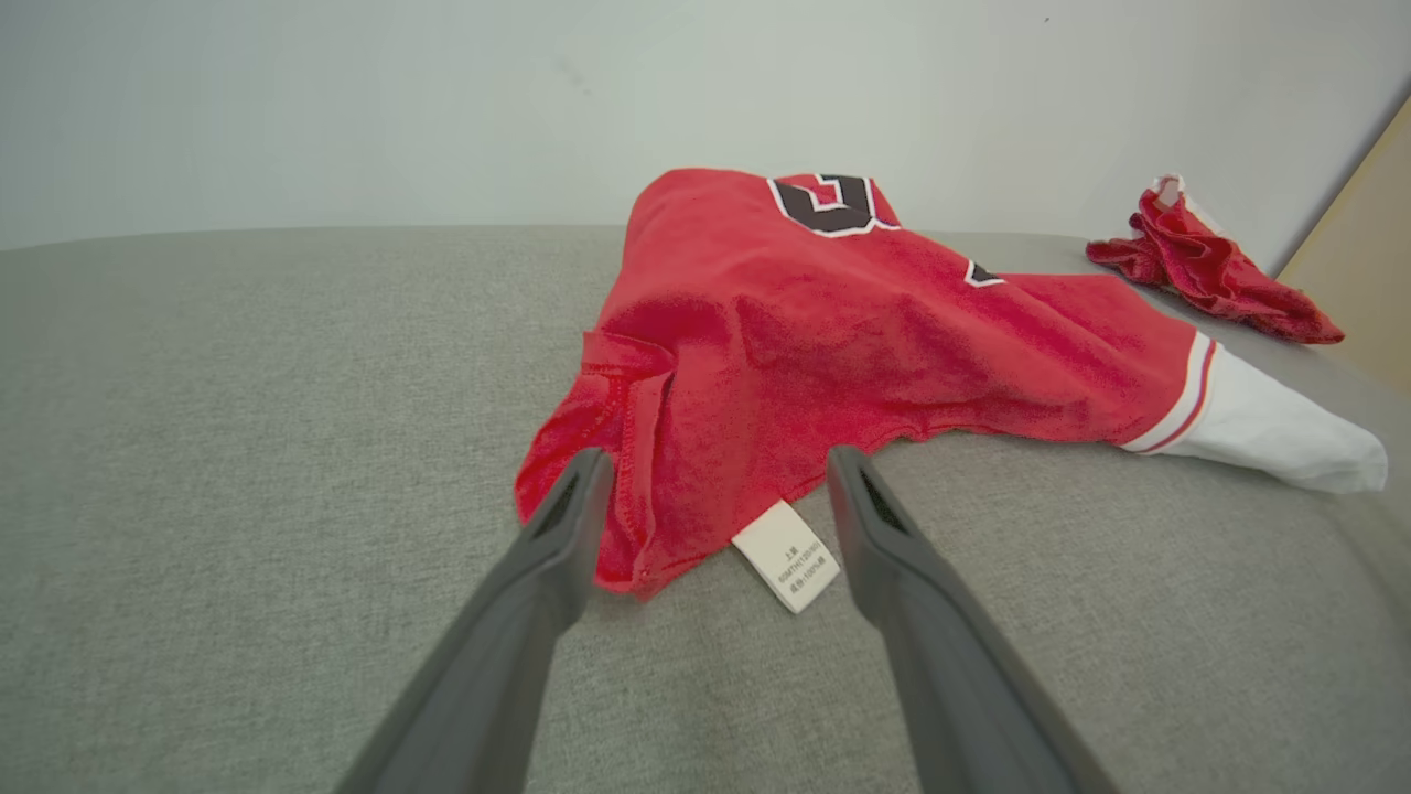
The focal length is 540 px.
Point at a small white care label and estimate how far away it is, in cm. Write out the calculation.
Pixel: (788, 557)
Opposite edges: (757, 518), (819, 593)
Apparent size = sqrt((819 - 757)^2 + (593 - 518)^2) = 97 px
Actual size: about 3.0 cm
Depth = focal length * actual size / apparent size = 540 * 3.0 / 97 = 16.7 cm
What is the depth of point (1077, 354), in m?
0.239
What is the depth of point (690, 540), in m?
0.168
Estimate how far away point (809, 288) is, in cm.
18.8
